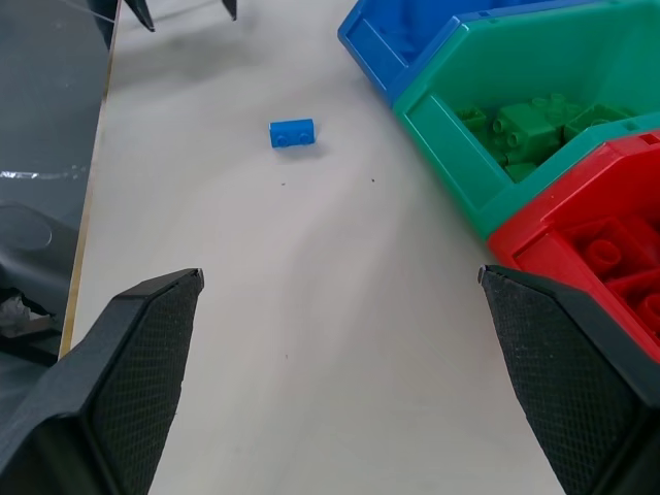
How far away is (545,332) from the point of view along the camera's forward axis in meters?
0.076

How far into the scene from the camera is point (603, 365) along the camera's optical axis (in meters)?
0.061

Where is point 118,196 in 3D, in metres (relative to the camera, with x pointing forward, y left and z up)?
(0.264, 0.134, 0.033)

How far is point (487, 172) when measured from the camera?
210 mm

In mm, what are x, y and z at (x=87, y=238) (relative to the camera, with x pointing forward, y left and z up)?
(240, 140, 5)

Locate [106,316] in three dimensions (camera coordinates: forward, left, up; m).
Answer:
(0.070, 0.037, -0.012)

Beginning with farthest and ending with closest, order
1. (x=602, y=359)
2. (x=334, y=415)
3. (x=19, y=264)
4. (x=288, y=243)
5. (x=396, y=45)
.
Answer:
(x=19, y=264) → (x=396, y=45) → (x=288, y=243) → (x=334, y=415) → (x=602, y=359)

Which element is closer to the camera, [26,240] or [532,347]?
[532,347]

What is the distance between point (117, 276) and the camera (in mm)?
226

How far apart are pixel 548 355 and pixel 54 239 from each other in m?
0.481

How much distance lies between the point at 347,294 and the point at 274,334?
4.3cm

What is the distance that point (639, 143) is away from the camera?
0.165 metres

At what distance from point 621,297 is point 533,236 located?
42 millimetres

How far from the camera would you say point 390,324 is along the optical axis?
20.5 centimetres

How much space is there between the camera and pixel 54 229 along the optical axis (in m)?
0.433

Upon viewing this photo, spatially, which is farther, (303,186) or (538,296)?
(303,186)

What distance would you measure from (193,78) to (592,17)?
0.984 feet

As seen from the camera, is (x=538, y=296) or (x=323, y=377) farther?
(x=323, y=377)

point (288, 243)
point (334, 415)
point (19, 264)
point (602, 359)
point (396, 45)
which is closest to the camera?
point (602, 359)

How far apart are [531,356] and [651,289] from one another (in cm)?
13.5

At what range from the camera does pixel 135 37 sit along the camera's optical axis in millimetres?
407

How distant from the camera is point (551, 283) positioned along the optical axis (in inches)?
3.16
